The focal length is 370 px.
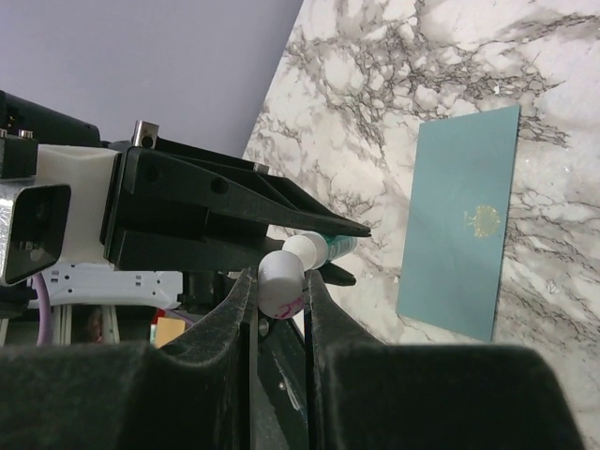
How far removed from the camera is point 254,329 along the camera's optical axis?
3.34 inches

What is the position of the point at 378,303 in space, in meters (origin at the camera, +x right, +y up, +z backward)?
(0.091, -0.092, -0.445)

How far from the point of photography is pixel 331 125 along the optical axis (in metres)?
0.559

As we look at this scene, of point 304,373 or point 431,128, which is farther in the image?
point 431,128

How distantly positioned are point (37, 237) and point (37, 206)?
15 millimetres

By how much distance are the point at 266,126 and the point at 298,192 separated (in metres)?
0.534

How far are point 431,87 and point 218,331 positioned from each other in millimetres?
418

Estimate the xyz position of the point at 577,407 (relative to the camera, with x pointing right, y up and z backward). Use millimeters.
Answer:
(208, -137, -276)

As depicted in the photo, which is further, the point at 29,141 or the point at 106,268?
the point at 106,268

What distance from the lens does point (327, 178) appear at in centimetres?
55.2

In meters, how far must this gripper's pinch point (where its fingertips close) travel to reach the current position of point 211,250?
0.059

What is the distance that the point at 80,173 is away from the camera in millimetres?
174

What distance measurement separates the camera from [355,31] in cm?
54.1

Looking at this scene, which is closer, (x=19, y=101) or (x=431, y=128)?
(x=19, y=101)

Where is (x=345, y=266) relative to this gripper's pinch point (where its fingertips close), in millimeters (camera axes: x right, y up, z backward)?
(63, -33, -350)

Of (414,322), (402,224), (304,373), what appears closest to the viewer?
(304,373)

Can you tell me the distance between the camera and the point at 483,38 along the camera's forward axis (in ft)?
1.230

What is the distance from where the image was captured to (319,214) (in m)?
0.215

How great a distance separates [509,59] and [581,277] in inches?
8.40

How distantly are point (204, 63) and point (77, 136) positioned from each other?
0.546m

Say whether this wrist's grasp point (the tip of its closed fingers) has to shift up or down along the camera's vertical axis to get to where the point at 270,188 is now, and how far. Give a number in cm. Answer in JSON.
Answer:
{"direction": "up", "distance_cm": 4.2}

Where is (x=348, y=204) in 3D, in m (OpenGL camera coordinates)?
(0.063, 0.031, -0.508)

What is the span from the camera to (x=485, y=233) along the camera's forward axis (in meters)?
0.348

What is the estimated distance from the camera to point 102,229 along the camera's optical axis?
0.187 metres

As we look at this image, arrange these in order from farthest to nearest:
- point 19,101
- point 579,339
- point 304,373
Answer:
point 579,339
point 19,101
point 304,373

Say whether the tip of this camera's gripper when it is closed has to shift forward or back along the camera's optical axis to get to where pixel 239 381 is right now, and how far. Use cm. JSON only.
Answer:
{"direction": "back", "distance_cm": 8.4}
